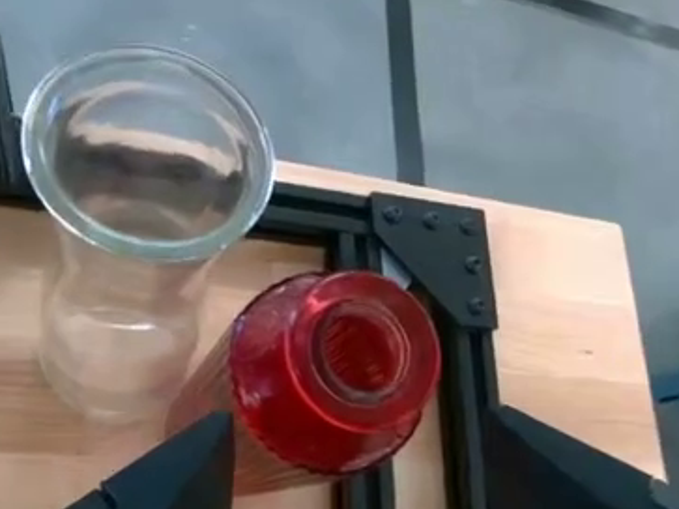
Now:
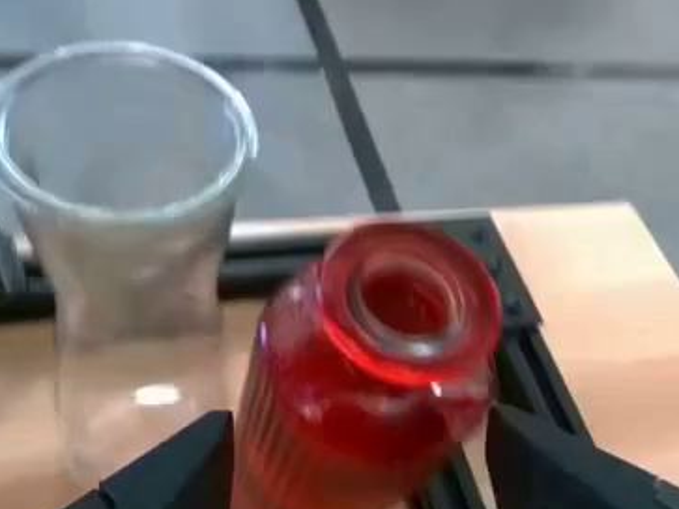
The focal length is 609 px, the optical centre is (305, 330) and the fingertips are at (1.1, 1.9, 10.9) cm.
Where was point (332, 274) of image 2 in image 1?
[306, 313]
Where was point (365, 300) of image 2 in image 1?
[326, 343]
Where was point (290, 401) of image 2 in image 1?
[240, 386]
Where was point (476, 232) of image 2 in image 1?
[465, 228]
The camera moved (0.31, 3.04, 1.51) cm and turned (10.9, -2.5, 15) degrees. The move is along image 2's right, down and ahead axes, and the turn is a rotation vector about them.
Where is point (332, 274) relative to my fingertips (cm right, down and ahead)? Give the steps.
In image 1: (306, 313)
Lens distortion: small
With the camera's turn undone = (306, 313) rotated by (-10.9, 2.5, -15) degrees = (343, 425)
Disparity in y = 425 − 274 = 151 px
Pixels from centre = 425 − 330 = 95 px
Depth = (focal length × move down − pixels from centre × move ahead) ÷ disparity = (609 × 3.04 − 95 × 1.51) ÷ 151 = (1851.36 − 143.45) ÷ 151 = 1707.91 ÷ 151 = 11.3 cm
Right of the camera = (x − centre x) × depth ÷ focal length = (332 − 305) × 11.3 ÷ 609 = 0.5 cm
Down from the camera = (y − centre y) × depth ÷ focal length = (274 − 330) × 11.3 ÷ 609 = -1.0 cm
From the fingertips = (right, down, depth) − fingertips = (0.5, -1.0, 11.3) − (1.1, 1.9, 10.9) = (-0.6, -2.9, 0.4) cm
Between the fingers? no
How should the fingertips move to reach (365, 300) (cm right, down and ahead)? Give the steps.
In image 1: (326, 343)
Lens distortion: small
With the camera's turn undone = (326, 343) rotated by (-10.9, 2.5, -15) degrees = (371, 450)
Disparity in y = 450 − 300 = 150 px
Pixels from centre = 450 − 330 = 120 px
Depth = (focal length × move down − pixels from centre × move ahead) ÷ disparity = (609 × 3.04 − 120 × 1.51) ÷ 150 = (1851.36 − 181.2) ÷ 150 = 1670.16 ÷ 150 = 11.1 cm
Right of the camera = (x − centre x) × depth ÷ focal length = (365 − 305) × 11.1 ÷ 609 = 1.1 cm
Down from the camera = (y − centre y) × depth ÷ focal length = (300 − 330) × 11.1 ÷ 609 = -0.5 cm
From the fingertips = (right, down, depth) − fingertips = (1.1, -0.5, 11.1) − (1.1, 1.9, 10.9) = (0.0, -2.4, 0.2) cm
Between the fingers? no
